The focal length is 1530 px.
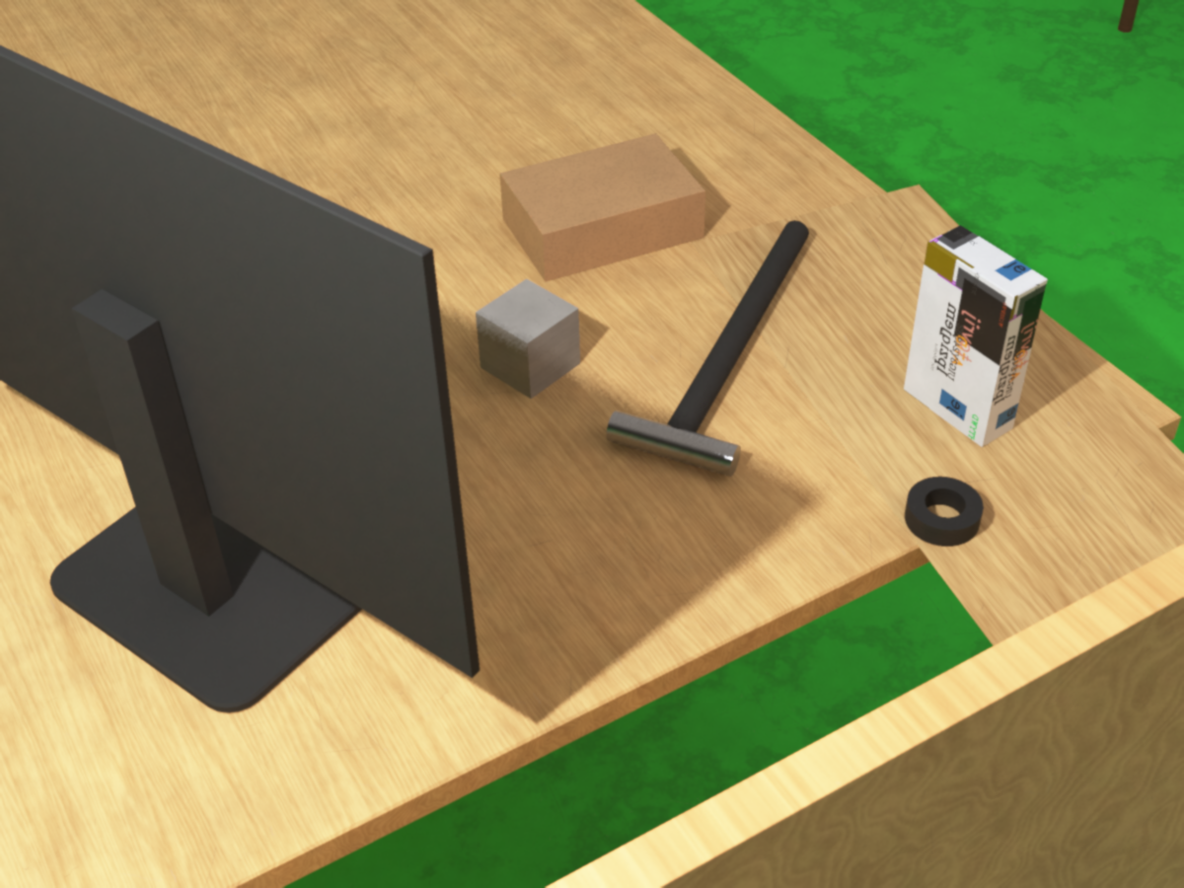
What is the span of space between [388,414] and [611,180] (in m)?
0.671

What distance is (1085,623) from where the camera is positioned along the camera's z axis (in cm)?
59.6

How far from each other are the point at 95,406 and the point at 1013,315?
70.0 centimetres

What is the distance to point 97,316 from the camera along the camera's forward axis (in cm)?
98.8

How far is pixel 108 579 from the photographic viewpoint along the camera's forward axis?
118.5 cm

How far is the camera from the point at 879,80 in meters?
2.936

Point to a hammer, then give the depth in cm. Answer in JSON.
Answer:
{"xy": [713, 374], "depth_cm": 132.3}

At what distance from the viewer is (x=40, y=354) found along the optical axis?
114.0 cm

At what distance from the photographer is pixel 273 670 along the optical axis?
1.118 metres

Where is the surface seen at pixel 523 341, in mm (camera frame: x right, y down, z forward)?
(-58, -87, 1301)

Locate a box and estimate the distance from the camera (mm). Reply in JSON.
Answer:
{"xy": [973, 333], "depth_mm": 1233}

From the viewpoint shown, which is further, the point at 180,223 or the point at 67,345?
the point at 67,345

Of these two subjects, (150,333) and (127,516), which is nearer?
(150,333)

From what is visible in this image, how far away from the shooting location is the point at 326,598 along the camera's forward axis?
116.7 cm

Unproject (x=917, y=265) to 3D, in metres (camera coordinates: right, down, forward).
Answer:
(0.311, -0.170, 1.469)

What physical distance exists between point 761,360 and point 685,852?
88.1cm

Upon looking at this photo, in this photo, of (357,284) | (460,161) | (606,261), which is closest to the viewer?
(357,284)

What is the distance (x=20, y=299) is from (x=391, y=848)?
0.871 meters

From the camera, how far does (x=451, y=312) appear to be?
1431 mm
